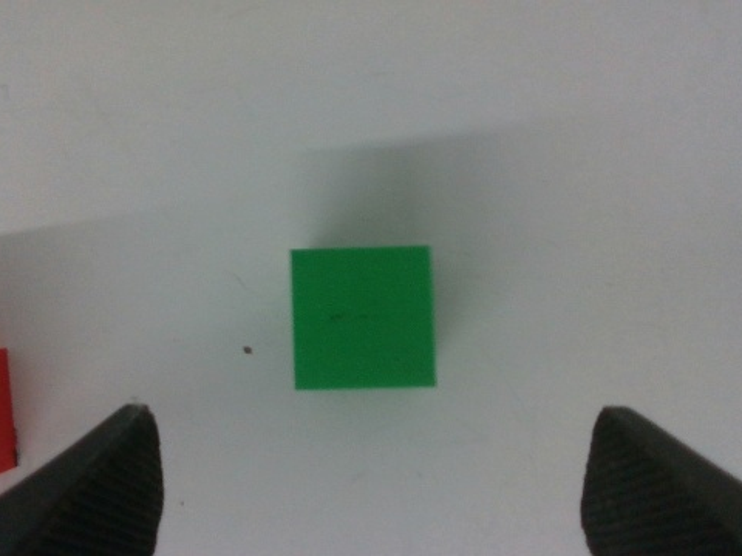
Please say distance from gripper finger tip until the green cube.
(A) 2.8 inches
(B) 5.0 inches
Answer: (B) 5.0 inches
